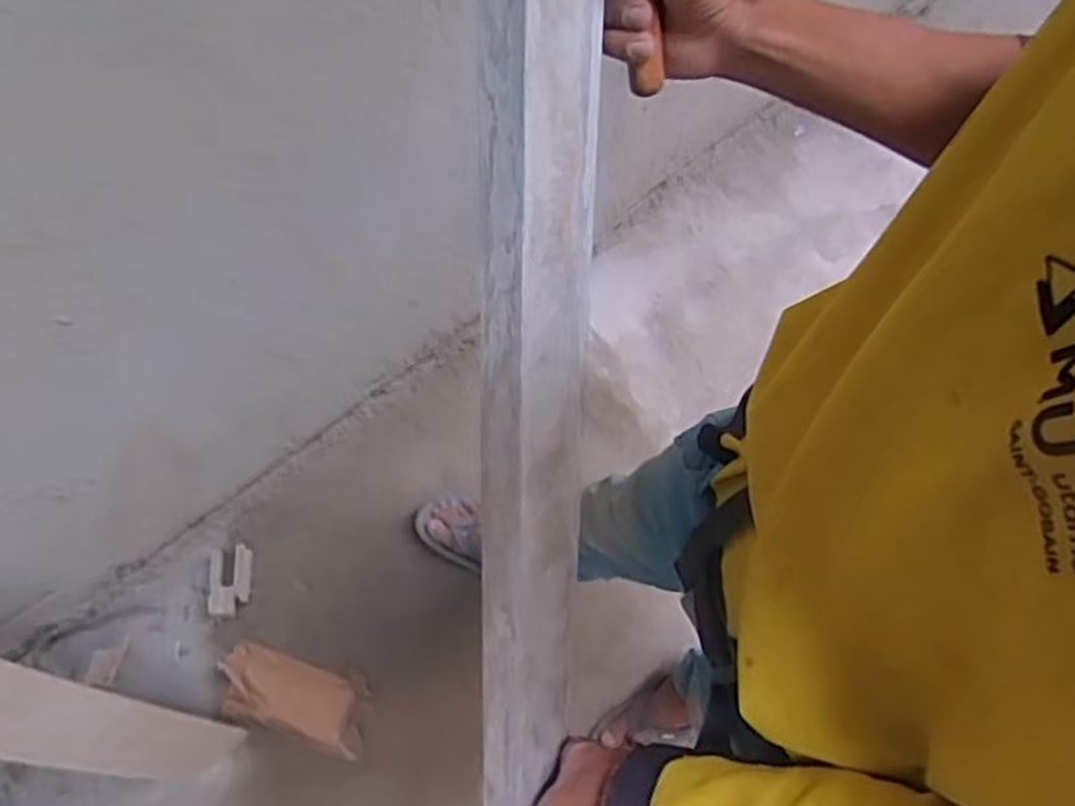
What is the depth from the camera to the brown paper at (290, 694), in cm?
125.9
